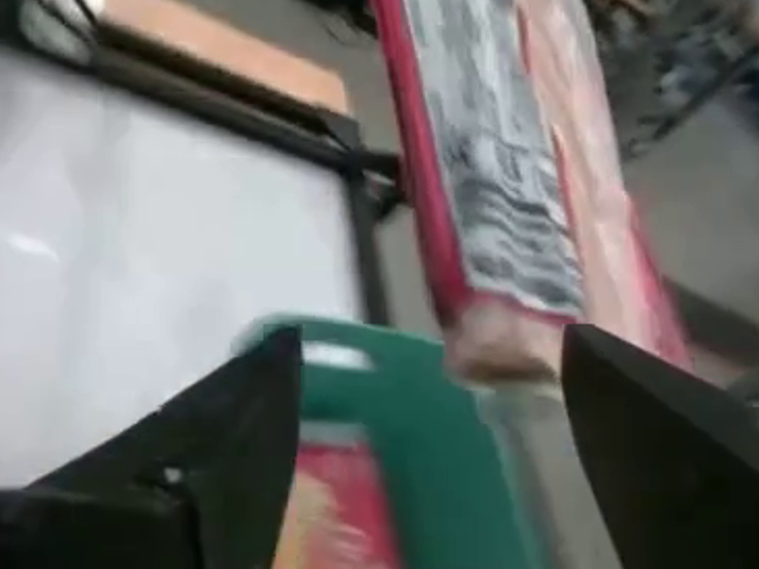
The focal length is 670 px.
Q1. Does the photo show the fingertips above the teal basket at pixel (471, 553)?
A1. Yes.

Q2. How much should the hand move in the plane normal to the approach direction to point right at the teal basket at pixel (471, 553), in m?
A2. You'd move 0.056 meters right and 0.276 meters down.

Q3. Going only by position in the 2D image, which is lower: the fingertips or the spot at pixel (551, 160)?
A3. In the 2D image, the fingertips appear lower than the spot at pixel (551, 160).

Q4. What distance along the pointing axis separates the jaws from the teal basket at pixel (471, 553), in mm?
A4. 227 millimeters or so.

